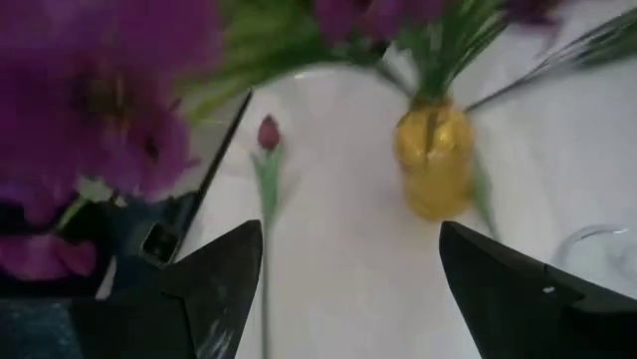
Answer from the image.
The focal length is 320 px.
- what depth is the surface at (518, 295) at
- Along the camera's viewing axis, the surface at (518, 295) is 0.070 meters out.
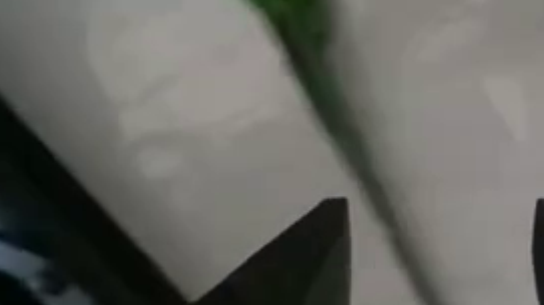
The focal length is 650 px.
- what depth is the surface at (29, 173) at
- Along the camera's viewing axis, the surface at (29, 173) is 0.220 meters out.
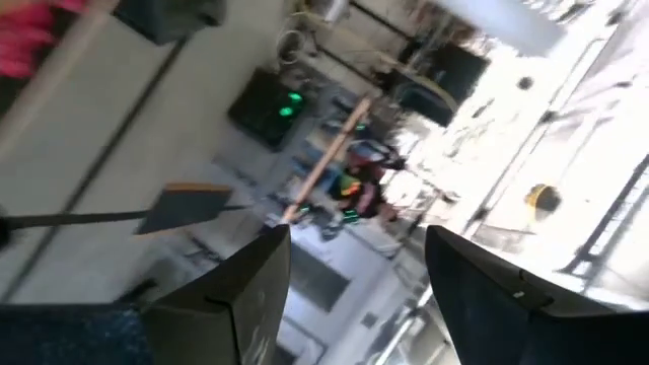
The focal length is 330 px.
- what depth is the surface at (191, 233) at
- Along the camera's viewing axis, the surface at (191, 233) is 3.060 meters out.
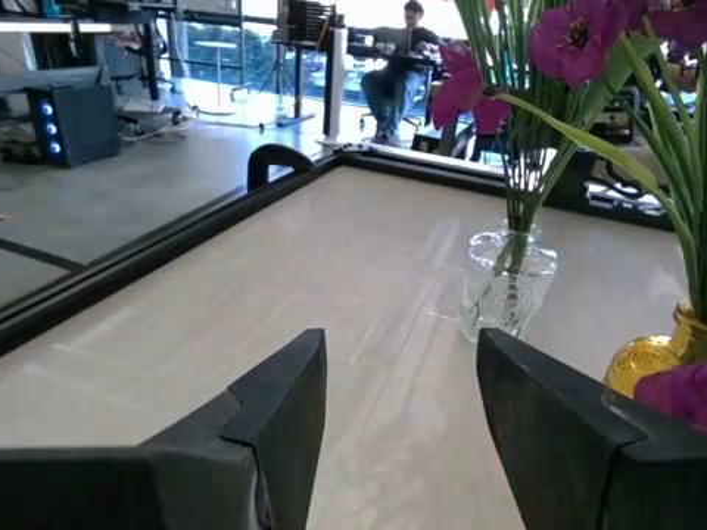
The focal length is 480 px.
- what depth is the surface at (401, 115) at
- Along the camera's viewing axis, the surface at (401, 115) is 3.598 meters out.
